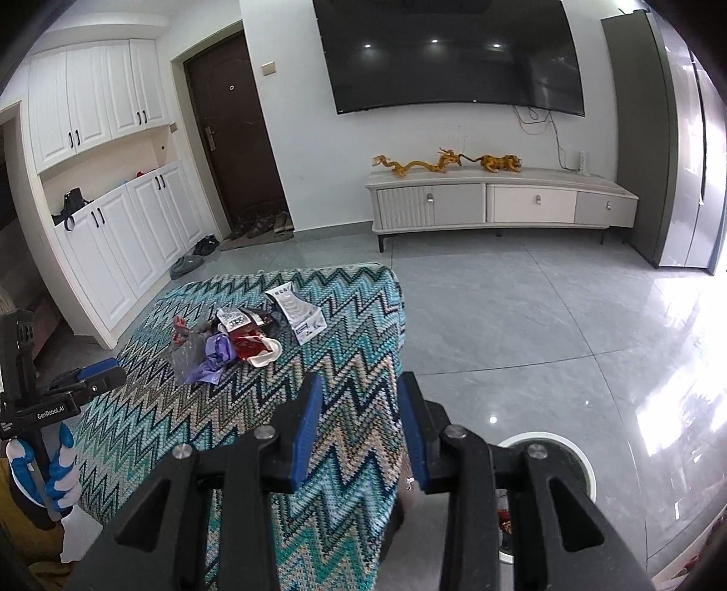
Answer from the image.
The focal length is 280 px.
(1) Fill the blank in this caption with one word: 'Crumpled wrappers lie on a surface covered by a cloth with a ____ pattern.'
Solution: Zigzag
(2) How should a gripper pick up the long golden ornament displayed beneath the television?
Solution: Grip it gently around a sturdy part of its body and lift slowly, avoiding any thin parts that could snap.
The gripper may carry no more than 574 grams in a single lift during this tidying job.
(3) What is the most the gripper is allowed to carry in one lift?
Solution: It may carry at most 574 grams in one lift.
(4) In this image, which is closer: the surface at column 429, row 511 or the surface at column 362, row 128?
Solution: the surface at column 429, row 511
(5) distance camera the surface at column 353, row 85
Report lengths in feet.
Solution: 4 ft
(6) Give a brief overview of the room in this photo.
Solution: This is an indoor living space with pale walls, a shiny grey tiled floor and a dark entrance door. A big screen hangs on the wall, white built-in cupboards stand to the left and a tall grey appliance is at the right. In the foreground, black gripper jaws with blue tips reach toward a patterned cloth with some litter on it.
(7) Camera distance of the white TV cabinet @ column 500, row 205? Report lengths in feet.
Solution: 4 ft
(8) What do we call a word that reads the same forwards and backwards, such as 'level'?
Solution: It is called a palindrome.
